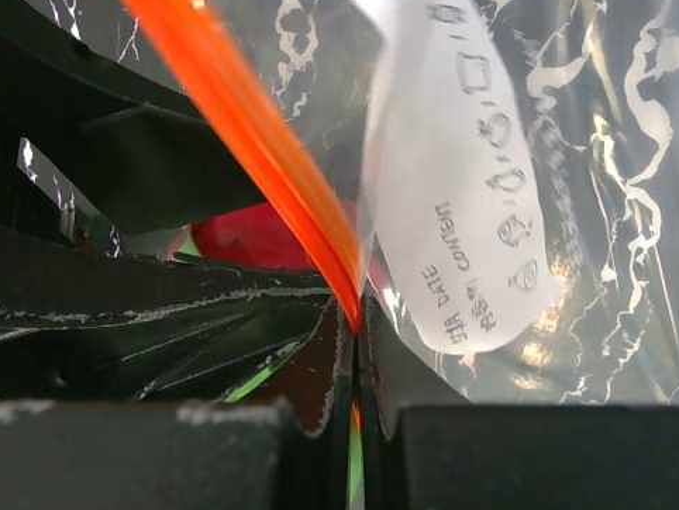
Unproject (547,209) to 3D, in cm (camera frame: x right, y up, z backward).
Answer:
(9.6, 2.1, -25.1)

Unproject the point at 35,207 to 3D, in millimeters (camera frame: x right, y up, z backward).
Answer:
(-83, 13, -153)

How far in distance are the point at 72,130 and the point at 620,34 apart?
8.26 inches

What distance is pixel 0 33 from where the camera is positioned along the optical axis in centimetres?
12.8

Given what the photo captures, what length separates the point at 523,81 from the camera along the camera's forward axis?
24.1 centimetres

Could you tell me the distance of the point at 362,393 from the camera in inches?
3.39

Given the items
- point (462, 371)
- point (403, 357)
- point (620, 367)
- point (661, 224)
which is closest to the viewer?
point (403, 357)

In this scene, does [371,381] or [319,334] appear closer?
[371,381]

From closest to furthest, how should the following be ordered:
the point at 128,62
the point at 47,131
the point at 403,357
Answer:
the point at 403,357
the point at 47,131
the point at 128,62

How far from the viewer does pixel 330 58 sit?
27.5 centimetres

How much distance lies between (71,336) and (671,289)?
0.236 meters

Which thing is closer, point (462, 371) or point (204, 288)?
point (204, 288)

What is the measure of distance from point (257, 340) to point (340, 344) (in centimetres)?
4.6

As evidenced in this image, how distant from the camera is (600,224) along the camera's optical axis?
24.3 centimetres

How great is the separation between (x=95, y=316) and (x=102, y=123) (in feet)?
0.221

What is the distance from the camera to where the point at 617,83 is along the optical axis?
8.88 inches

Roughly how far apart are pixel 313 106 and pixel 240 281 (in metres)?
0.175

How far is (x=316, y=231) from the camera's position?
0.387ft

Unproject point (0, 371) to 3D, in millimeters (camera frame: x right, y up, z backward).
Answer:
(-68, -23, -113)

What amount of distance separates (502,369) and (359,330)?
0.612 ft

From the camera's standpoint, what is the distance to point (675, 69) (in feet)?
0.707

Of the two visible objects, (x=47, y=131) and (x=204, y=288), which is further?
(x=47, y=131)

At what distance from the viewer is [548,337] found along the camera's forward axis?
267mm
